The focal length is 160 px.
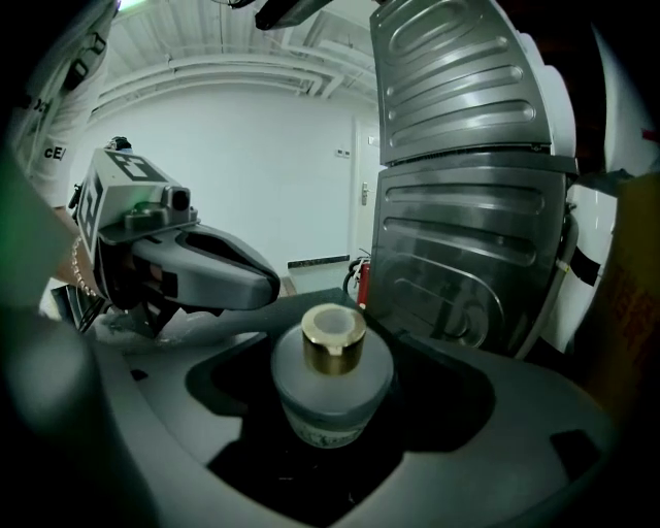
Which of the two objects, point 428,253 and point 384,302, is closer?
point 428,253

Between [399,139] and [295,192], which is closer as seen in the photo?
[399,139]

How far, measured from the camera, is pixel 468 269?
0.27m

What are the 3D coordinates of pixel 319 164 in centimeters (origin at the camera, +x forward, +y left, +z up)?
(172.1, 14.4, 118.0)

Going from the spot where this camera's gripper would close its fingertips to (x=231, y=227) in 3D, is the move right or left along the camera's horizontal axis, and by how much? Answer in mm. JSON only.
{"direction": "left", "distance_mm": 1085}

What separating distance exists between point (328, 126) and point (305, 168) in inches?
26.28

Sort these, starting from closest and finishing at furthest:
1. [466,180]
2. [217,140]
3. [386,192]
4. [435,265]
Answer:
[466,180] → [435,265] → [386,192] → [217,140]

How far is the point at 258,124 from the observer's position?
128.6 centimetres

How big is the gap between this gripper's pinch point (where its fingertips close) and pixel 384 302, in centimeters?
44.6

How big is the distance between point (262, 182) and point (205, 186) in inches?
24.12

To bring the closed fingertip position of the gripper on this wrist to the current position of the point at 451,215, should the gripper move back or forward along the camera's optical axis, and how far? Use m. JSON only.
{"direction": "forward", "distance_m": 0.188}

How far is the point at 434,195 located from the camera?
1.057 ft

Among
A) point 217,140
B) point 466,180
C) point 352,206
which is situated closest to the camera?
point 466,180

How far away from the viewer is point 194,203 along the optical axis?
127.0cm

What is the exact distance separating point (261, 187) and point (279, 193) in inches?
8.55

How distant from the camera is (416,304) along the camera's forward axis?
1.311 feet

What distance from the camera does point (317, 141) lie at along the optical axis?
63.76 inches

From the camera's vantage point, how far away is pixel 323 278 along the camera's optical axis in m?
2.21

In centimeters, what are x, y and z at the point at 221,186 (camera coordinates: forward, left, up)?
(134.5, 115.2, 78.7)

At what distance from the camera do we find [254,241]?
5.515 ft

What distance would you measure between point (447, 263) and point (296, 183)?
1773 millimetres

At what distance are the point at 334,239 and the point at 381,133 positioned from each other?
5.564 feet

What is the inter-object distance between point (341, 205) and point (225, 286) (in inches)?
81.62

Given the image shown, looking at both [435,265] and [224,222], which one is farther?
[224,222]

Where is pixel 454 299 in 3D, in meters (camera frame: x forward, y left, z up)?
(0.305, -0.289, -0.091)

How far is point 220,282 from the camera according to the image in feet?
0.25

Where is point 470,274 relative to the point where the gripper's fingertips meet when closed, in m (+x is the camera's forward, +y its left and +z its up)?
(0.163, -0.309, 0.023)
